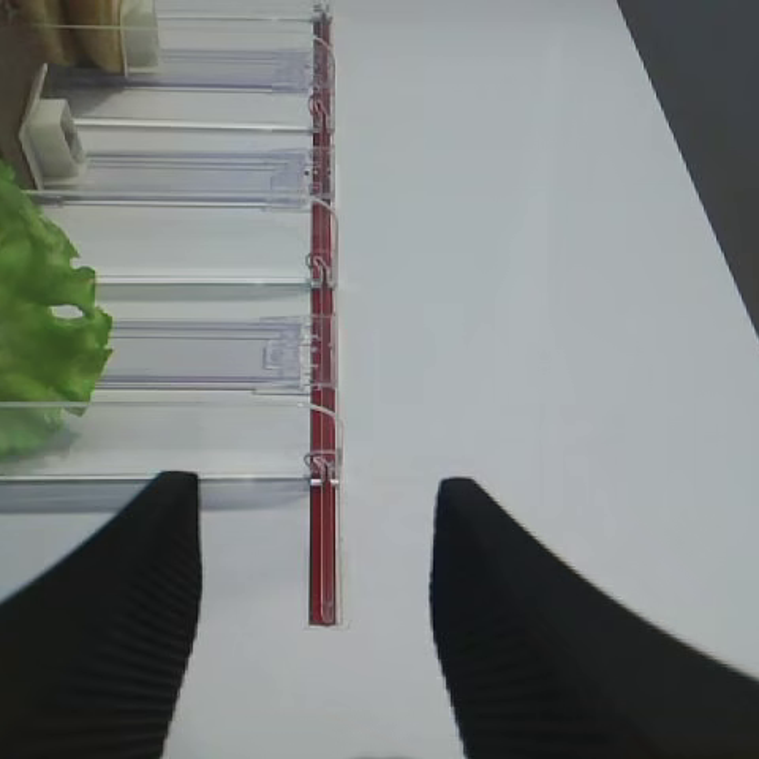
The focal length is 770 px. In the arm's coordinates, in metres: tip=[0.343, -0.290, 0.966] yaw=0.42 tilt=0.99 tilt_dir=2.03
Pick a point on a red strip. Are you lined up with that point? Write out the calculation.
Red strip: pixel (323, 397)
Going straight down, the gripper lands at: (347, 719)
Error right in the picture ≈ -0.009 m
Error up in the picture ≈ 0.128 m
Picture right, in the arm's axes = (cos(yaw), sin(yaw)) = (cos(0.42), sin(0.42)) = (0.913, 0.408)
Picture up, in the arm's axes = (-sin(yaw), cos(yaw)) = (-0.408, 0.913)
Move = error right × picture right + error up × picture up = -0.009 × (0.913, 0.408) + 0.128 × (-0.408, 0.913) = (-0.060, 0.113) m
Goal = tip + move = (0.343, -0.290) + (-0.060, 0.113) = (0.283, -0.177) m
Length of the move = √((-0.060)² + 0.113²) = 0.128 m
Lined up (within 0.02 m)? 0.128 ≥ 0.02, so no
